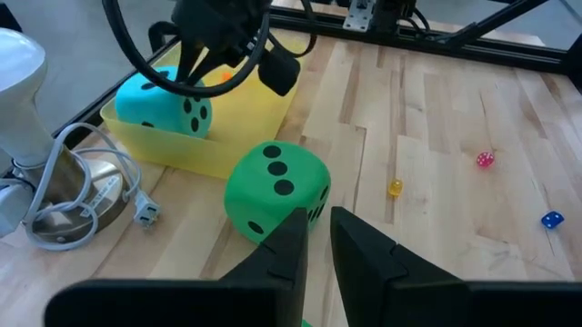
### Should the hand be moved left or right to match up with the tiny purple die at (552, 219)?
right

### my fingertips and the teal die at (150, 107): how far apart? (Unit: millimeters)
264 mm

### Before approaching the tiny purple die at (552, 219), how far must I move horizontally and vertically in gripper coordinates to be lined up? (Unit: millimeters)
right 271 mm, down 107 mm

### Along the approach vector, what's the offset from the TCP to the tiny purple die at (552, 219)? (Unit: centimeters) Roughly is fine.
18 cm

